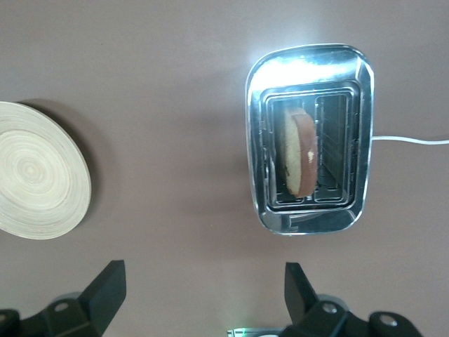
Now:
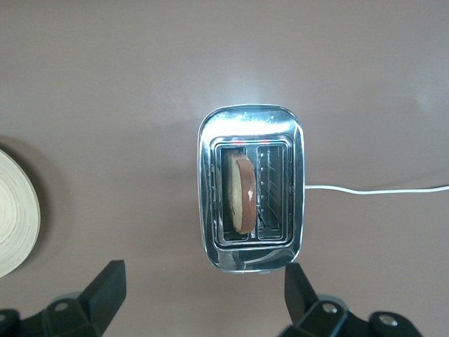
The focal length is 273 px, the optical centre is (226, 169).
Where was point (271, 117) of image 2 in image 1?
[335, 60]
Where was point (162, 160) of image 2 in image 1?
[203, 115]
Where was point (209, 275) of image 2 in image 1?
[257, 231]
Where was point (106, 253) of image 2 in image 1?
[155, 211]
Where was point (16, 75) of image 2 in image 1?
[46, 32]
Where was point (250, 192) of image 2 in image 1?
[310, 152]
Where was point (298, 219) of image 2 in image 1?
[362, 179]
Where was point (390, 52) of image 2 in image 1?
out of view
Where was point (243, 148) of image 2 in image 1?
[299, 100]
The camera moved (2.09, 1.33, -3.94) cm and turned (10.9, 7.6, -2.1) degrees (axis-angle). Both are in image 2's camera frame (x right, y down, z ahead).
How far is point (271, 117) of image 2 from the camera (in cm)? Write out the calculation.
In image 1: (335, 60)
Lens distortion: small
Without the rotation = (335, 60) rotated by (-10.9, -7.6, 2.1) degrees = (293, 123)
Parallax in x = 293 - 271 = 22 px
Pixels from centre = 293 - 226 = 67 px
Depth = (focal length * move right - pixels from centre * move ahead) / parallax = (273 * 2.09 - 67 * (-3.94)) / 22 = (570.57 - (-263.98)) / 22 = 834.55 / 22 = 37.9 cm
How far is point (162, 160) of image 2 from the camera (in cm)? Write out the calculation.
In image 1: (203, 115)
Lens distortion: small
Without the rotation = (203, 115) rotated by (-10.9, -7.6, 2.1) degrees = (168, 166)
Parallax in x = 168 - 162 = 6 px, too small to triangulate
Depth by eye ~ 56.4 cm
